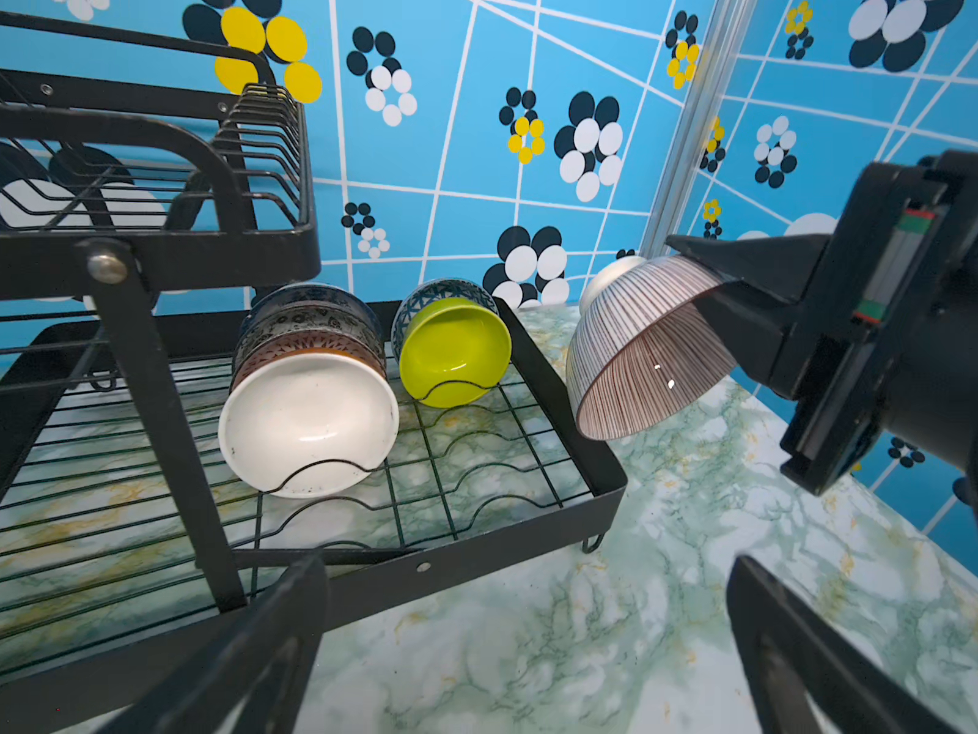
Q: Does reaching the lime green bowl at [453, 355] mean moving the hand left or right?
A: Left.
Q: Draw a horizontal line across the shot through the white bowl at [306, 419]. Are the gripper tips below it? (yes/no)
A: Yes.
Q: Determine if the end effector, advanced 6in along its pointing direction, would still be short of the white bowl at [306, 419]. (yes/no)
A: Yes.
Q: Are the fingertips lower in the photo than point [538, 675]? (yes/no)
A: No.
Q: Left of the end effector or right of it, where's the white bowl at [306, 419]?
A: Left.
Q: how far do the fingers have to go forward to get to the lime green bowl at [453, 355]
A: 330mm.
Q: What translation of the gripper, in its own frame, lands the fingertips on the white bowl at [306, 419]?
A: Left: 176mm, down: 116mm, forward: 216mm.
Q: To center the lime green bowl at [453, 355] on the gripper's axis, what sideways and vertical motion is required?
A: Left: 71mm, down: 120mm.
